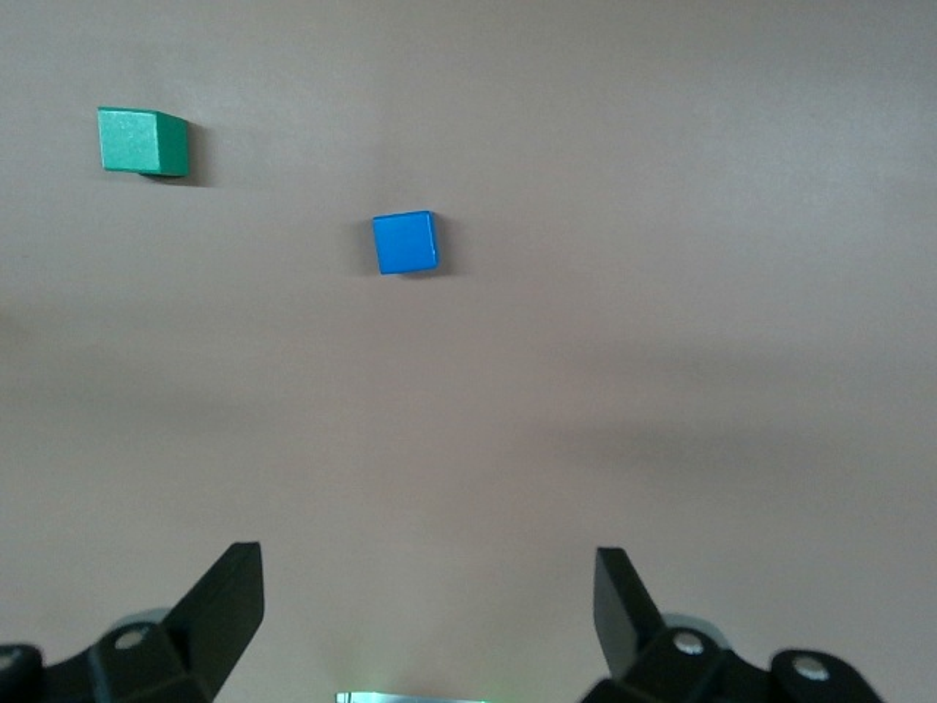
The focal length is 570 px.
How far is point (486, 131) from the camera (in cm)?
50.7
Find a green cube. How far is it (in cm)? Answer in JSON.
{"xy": [141, 142], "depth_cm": 46.3}
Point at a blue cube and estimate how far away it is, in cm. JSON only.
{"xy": [406, 242], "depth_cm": 48.7}
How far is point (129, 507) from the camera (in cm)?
59.8
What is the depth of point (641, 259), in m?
0.535
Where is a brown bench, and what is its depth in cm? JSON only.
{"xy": [703, 324], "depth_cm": 55.0}
